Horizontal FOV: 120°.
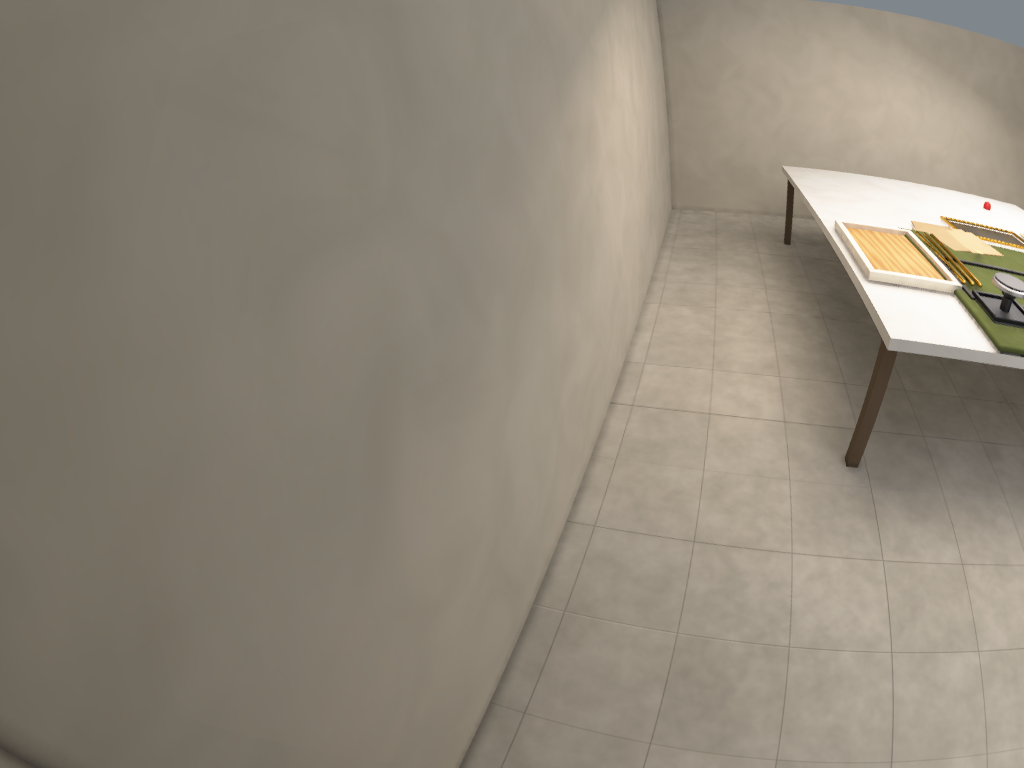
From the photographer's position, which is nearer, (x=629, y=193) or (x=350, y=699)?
(x=350, y=699)

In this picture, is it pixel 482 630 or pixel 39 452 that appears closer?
pixel 39 452

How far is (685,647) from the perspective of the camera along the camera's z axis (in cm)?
138.6

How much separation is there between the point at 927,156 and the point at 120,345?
6.40m

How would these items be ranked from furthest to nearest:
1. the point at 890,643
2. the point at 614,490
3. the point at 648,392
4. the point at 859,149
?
the point at 859,149 > the point at 648,392 > the point at 614,490 > the point at 890,643

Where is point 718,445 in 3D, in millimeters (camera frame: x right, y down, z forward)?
(959, 286, 2132)

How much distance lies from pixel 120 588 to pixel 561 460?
152.2 centimetres

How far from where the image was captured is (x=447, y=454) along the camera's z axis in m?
0.97

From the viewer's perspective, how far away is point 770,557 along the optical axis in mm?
1594

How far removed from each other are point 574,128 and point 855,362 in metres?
2.19

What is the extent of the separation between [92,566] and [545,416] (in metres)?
1.31

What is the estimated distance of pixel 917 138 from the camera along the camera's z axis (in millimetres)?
3559

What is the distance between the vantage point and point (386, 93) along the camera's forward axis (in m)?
0.65

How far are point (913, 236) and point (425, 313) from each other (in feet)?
9.00

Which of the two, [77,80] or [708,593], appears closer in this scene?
[77,80]

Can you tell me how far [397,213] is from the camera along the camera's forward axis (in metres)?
0.73

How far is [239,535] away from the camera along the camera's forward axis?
50.2cm

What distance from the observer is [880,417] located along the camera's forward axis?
205.1 cm

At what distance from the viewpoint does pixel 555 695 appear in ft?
4.36

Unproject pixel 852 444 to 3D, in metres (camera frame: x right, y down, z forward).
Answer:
(1.514, 0.269, 1.810)

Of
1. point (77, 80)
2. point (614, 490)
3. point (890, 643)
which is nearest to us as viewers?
point (77, 80)

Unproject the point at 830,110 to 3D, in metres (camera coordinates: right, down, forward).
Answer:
(3.381, -2.903, 3.874)

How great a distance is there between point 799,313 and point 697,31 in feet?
10.98
